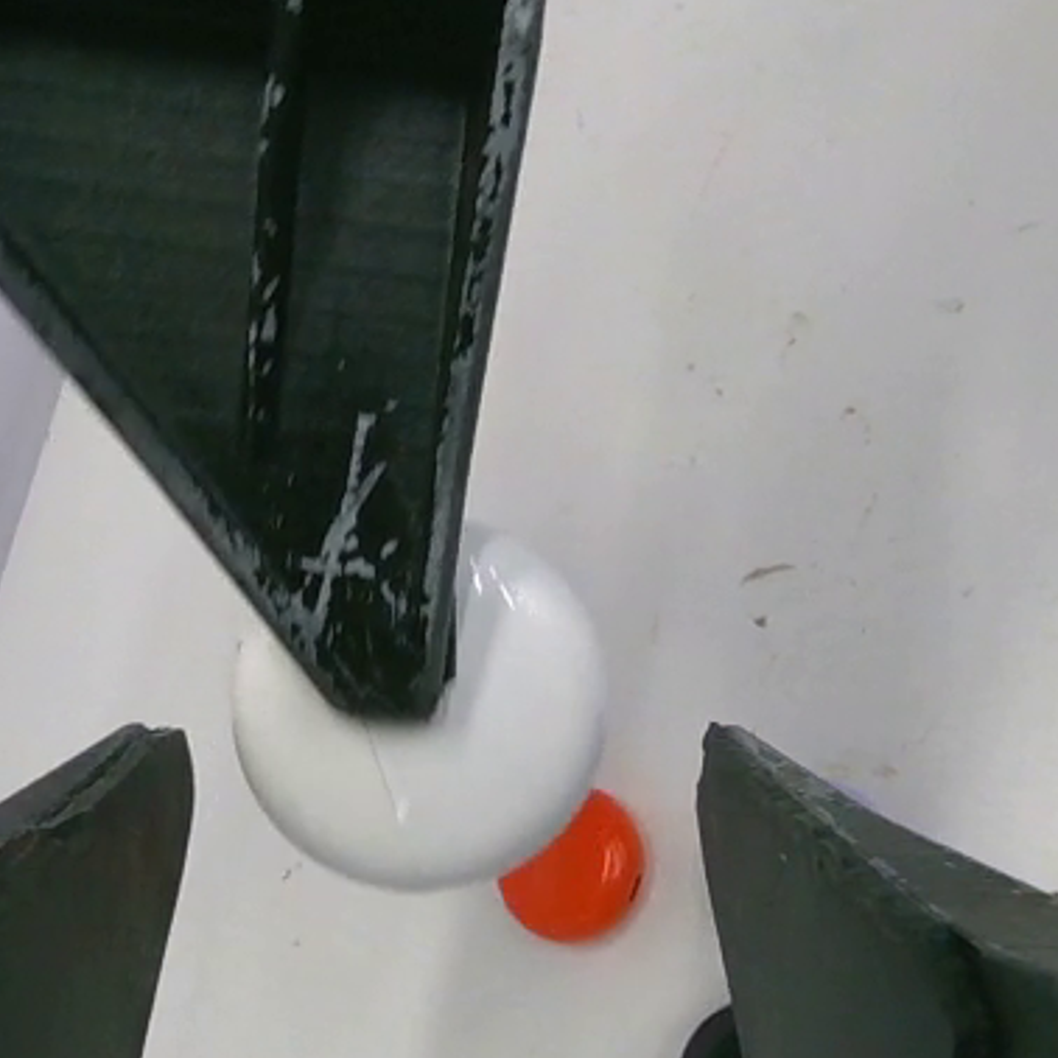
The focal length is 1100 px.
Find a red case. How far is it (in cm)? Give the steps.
Location: (572, 869)
Edges: (530, 930), (638, 829)
Span in the image = √((638 - 530)² + (930 - 829)²) = 148 px
True span ≈ 4.6 cm
Depth = focal length × true span / span in the image = 1100 × 4.6 / 148 = 34.2 cm
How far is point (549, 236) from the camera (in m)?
0.451
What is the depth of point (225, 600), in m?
0.507
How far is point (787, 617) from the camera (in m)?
0.337
